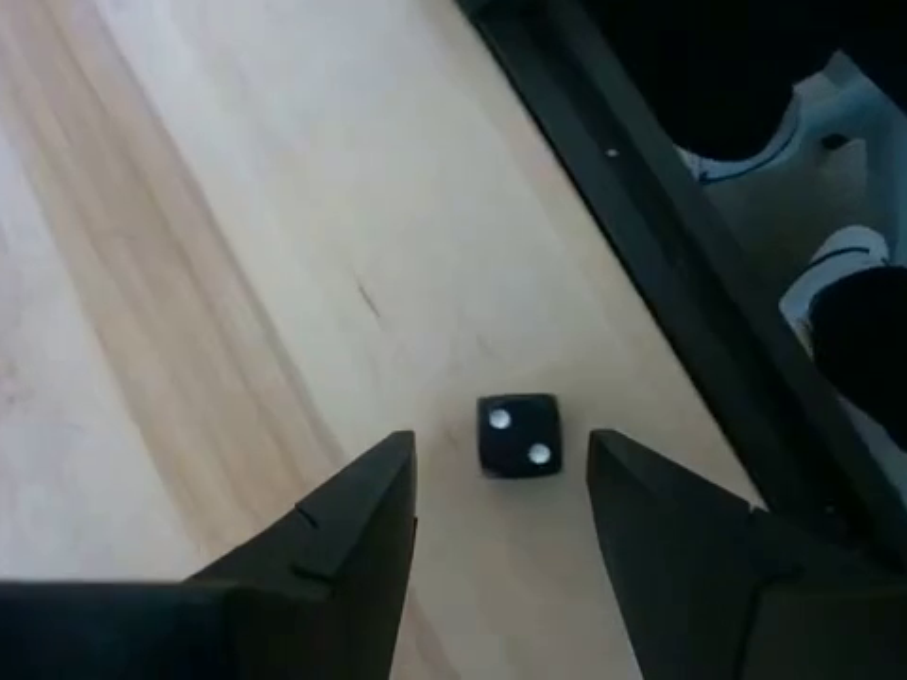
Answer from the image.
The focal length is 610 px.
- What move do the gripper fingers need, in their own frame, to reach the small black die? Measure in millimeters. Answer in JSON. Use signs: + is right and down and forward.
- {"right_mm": 1, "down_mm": -8, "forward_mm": -1}
